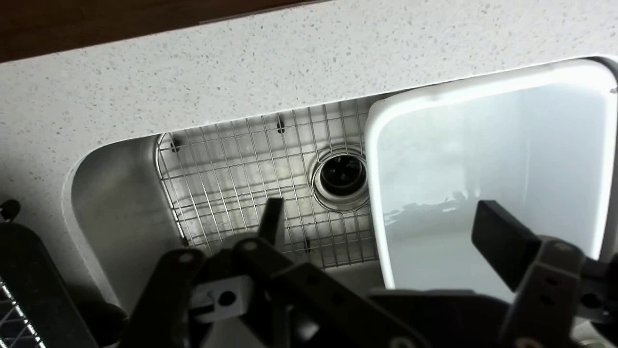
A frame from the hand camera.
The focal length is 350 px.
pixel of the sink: (116,183)
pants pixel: No pants visible.
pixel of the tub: (487,121)
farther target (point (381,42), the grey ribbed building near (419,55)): Not in the image.
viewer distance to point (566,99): 0.466 metres.
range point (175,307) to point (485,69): 0.387 metres.
